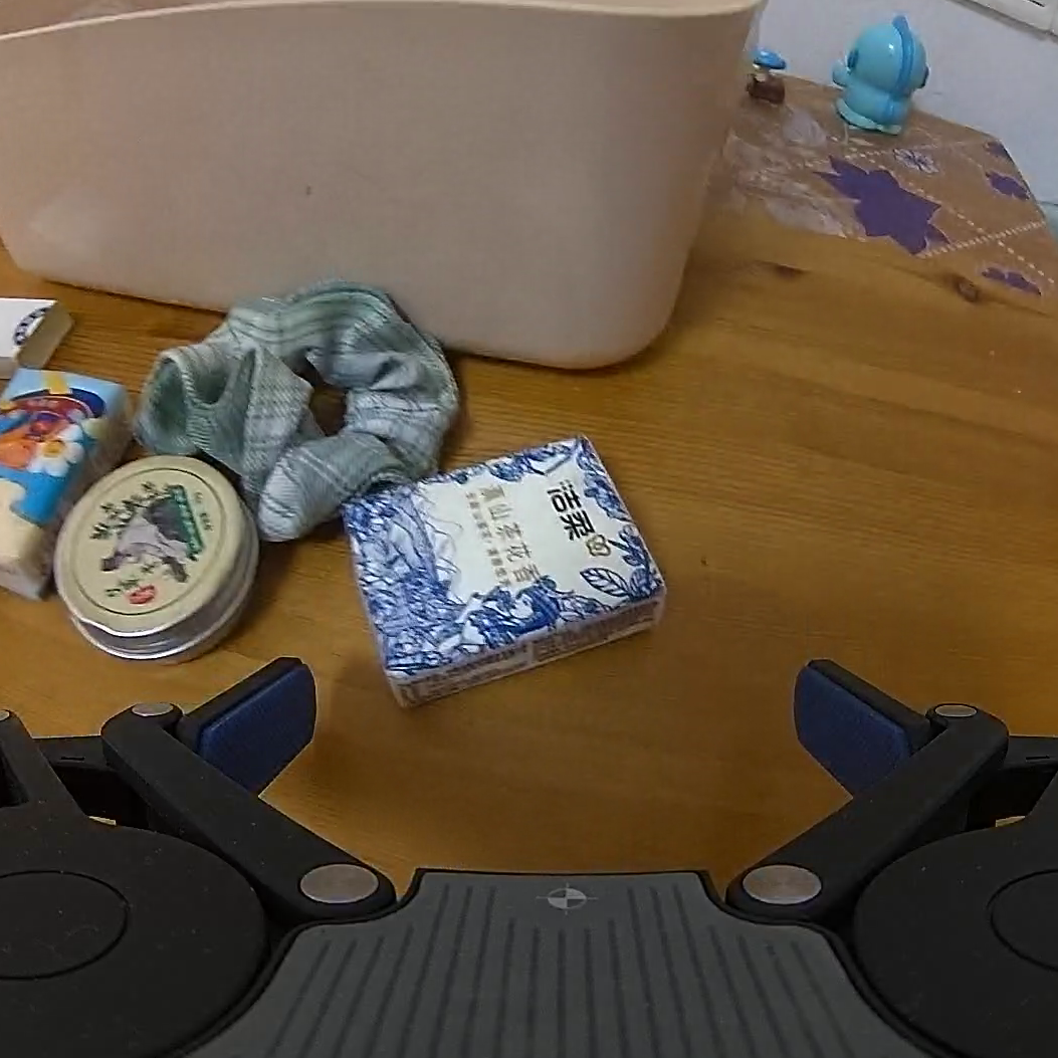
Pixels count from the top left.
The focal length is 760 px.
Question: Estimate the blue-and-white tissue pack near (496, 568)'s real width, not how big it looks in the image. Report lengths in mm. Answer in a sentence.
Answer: The blue-and-white tissue pack near (496, 568) has a width of 63 mm.

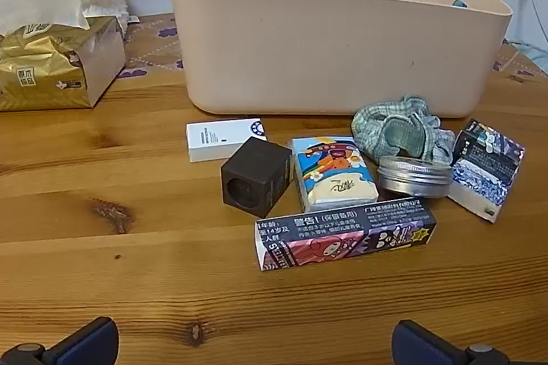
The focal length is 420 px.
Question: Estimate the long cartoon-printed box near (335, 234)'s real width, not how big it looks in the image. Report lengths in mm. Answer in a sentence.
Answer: The long cartoon-printed box near (335, 234) has a width of 30 mm.

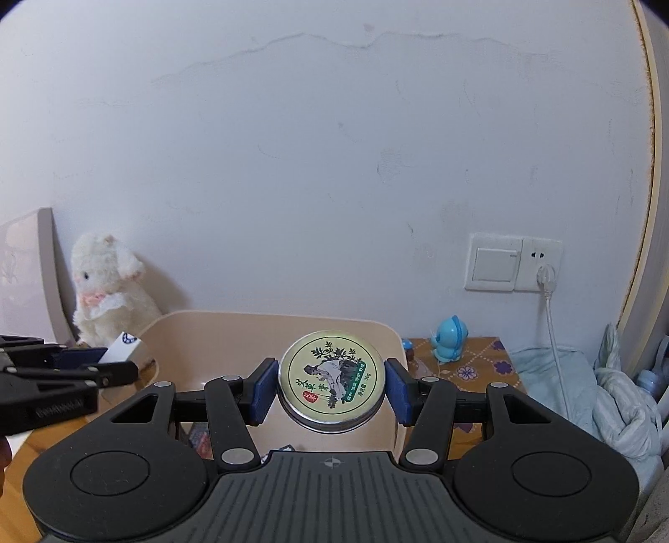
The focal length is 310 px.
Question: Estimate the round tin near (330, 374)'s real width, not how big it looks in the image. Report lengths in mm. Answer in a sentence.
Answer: The round tin near (330, 374) has a width of 44 mm.

